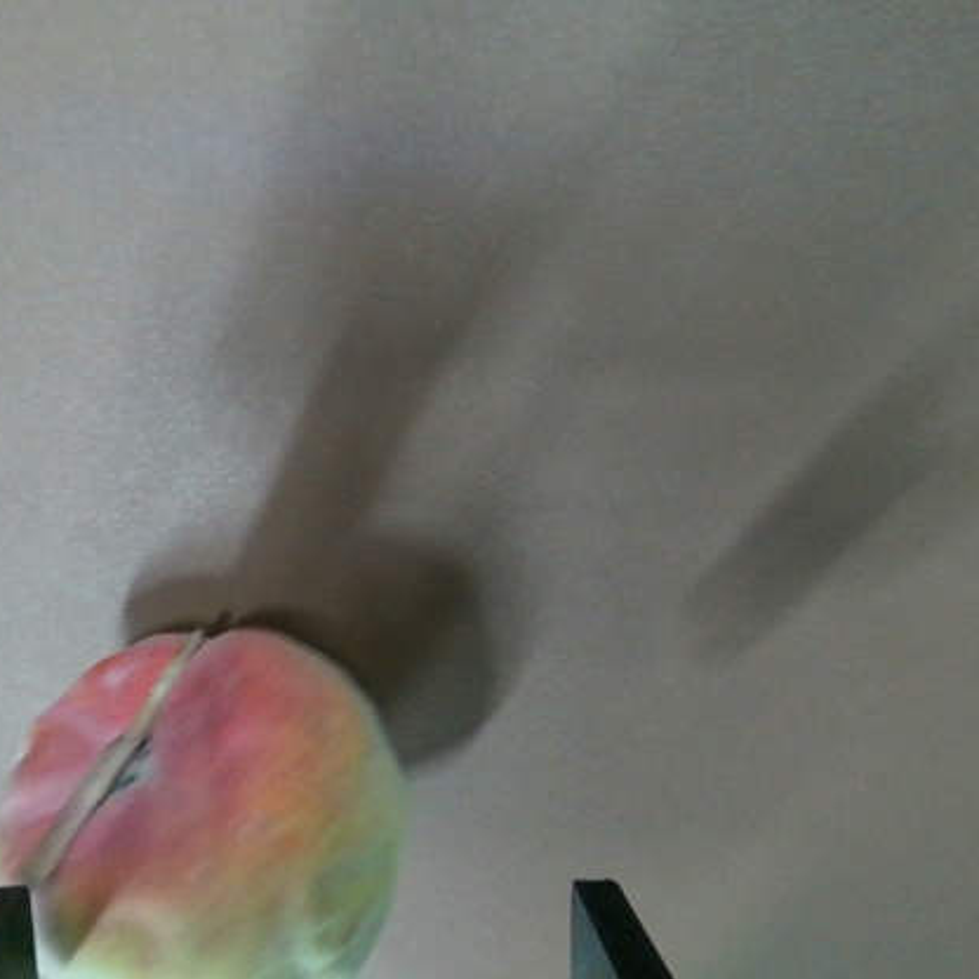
- Gripper-to-peach located at (205,836) alignment offset, please. Use a full sentence.
- The offset is 1.5 centimetres to the left and 2.0 centimetres up.
- what depth is the peach located at (205,836) at
Tell me briefly.
- 14.4 centimetres from the camera.
